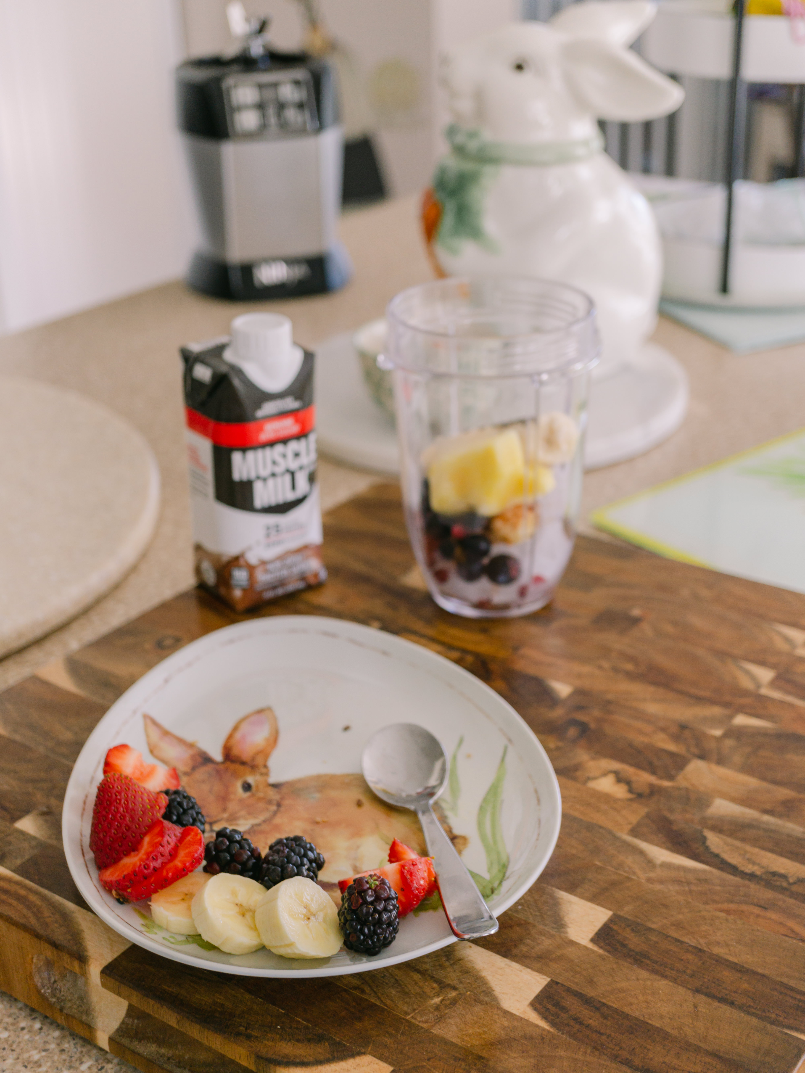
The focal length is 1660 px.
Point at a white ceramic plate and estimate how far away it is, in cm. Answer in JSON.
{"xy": [324, 770], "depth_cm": 82.7}
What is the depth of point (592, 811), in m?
0.80
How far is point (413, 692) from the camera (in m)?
0.88
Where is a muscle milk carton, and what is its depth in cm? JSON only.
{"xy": [252, 461], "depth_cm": 90.8}
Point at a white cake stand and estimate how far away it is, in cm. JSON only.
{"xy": [609, 428], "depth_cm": 114.6}
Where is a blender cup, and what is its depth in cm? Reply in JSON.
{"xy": [491, 435], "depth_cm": 90.9}
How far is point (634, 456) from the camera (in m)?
1.15
